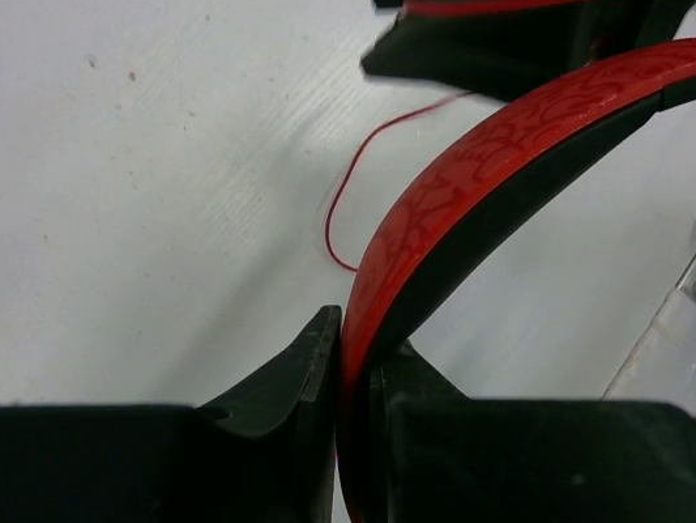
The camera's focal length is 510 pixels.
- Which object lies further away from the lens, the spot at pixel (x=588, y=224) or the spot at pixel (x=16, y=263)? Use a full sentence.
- From the camera's viewpoint, the farther of the spot at pixel (x=588, y=224) and the spot at pixel (x=16, y=263) is the spot at pixel (x=588, y=224).
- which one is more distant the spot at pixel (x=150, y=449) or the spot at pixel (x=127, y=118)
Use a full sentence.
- Comparing how far the spot at pixel (x=150, y=449) and the spot at pixel (x=127, y=118) are from the camera, the farther is the spot at pixel (x=127, y=118).
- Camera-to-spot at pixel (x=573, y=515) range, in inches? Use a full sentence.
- The spot at pixel (x=573, y=515) appears at a camera distance of 1.1 inches.
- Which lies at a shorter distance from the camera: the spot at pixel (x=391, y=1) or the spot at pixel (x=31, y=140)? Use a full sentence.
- Between the spot at pixel (x=391, y=1) and the spot at pixel (x=31, y=140), the lens is nearest to the spot at pixel (x=391, y=1).
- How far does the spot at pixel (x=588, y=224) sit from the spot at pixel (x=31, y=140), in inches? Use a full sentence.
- Taking depth into account, the spot at pixel (x=31, y=140) and the spot at pixel (x=588, y=224) are 18.1 inches apart.
